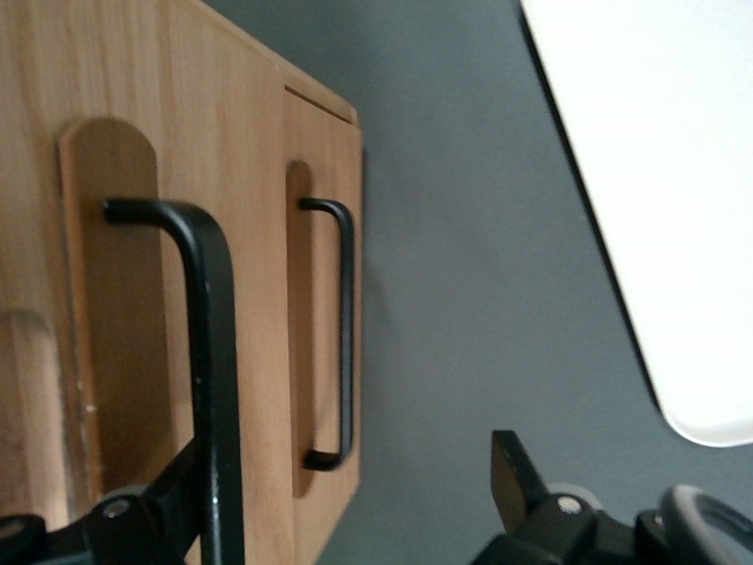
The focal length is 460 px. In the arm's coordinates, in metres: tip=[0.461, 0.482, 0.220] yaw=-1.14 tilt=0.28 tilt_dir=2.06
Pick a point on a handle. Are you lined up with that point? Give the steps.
Handle: pixel (318, 459)
Spot straight below the gripper: (450, 305)
Offset right in the picture ≈ -0.066 m
Offset up in the picture ≈ -0.076 m
Picture right, in the arm's axes = (cos(yaw), sin(yaw)) = (cos(-1.14), sin(-1.14)) = (0.418, -0.909)
Picture up, in the arm's axes = (-sin(yaw), cos(yaw)) = (0.909, 0.418)
Move = offset right * picture right + offset up * picture up = -0.066 * (0.418, -0.909) + (-0.076) * (0.909, 0.418) = (-0.097, 0.028) m
New position = tip + move = (0.461, 0.482) + (-0.097, 0.028) = (0.364, 0.510) m
Distance to move = sqrt((-0.097)^2 + 0.028^2) = 0.101 m
Lined up (within 0.02 m)? 0.101 >= 0.02, so no
